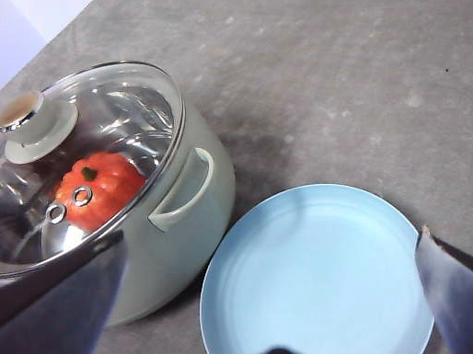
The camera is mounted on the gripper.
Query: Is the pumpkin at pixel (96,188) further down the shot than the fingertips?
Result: No.
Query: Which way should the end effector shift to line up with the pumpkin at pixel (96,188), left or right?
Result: Left.
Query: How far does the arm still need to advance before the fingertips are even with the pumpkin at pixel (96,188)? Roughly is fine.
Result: Around 235mm.
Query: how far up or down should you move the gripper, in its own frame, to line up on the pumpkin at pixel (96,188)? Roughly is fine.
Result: Down: 90mm.
